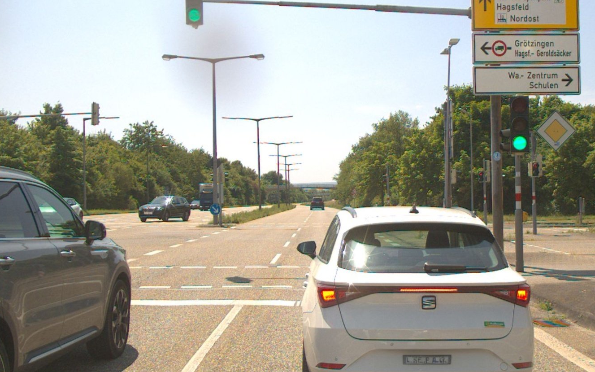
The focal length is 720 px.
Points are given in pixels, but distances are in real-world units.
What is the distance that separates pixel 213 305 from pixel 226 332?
2066 mm

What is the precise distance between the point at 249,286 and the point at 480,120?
168ft

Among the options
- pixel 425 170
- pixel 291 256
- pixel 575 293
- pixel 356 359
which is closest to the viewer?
pixel 356 359

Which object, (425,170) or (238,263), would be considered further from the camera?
(425,170)

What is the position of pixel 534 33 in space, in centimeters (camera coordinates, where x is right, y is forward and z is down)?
(557, 1676, -341)

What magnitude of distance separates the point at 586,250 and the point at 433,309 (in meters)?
17.7

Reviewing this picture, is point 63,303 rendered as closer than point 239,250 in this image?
Yes

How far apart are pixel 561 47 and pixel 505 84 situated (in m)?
1.62

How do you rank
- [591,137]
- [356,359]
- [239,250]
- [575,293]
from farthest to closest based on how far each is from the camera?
1. [591,137]
2. [239,250]
3. [575,293]
4. [356,359]

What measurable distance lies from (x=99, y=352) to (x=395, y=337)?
11.2ft

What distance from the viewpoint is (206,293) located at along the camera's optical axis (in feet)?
38.7

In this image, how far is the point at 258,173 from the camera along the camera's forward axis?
230 ft

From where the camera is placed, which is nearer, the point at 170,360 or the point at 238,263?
the point at 170,360

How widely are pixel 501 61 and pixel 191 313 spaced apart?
10.3 meters

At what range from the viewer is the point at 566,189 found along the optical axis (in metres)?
57.5

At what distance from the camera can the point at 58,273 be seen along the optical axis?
5487 millimetres

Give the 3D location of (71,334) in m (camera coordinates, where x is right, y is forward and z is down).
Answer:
(-1.77, 5.80, 1.11)

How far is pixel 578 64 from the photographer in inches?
670

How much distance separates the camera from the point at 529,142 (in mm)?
14522

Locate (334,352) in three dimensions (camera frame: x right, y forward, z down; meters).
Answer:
(0.25, 4.79, 1.06)

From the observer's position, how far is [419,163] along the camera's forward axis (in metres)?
64.5

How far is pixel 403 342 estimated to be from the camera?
4.64 m

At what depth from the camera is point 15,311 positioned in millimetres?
4725
